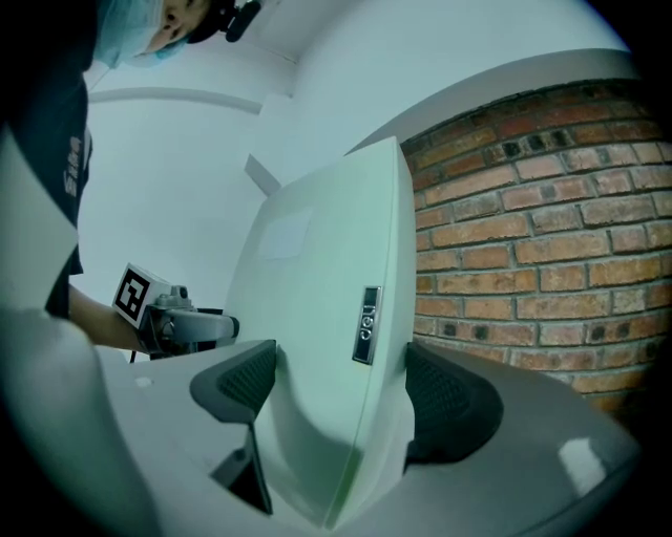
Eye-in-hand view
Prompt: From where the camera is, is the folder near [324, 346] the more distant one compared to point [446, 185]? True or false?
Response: False.

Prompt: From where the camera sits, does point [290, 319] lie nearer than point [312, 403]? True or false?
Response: False.

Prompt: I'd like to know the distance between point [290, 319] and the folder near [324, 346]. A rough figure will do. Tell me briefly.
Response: approx 33 mm

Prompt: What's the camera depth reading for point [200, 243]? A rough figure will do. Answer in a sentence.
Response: It's roughly 548 mm from the lens.

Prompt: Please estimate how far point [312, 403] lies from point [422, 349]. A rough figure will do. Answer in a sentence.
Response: They're about 62 mm apart.

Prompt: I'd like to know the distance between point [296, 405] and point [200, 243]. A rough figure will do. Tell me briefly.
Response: ~763 mm

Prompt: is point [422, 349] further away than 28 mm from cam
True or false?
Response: True.

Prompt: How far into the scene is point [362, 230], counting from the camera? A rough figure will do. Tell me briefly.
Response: About 89 mm from the camera.

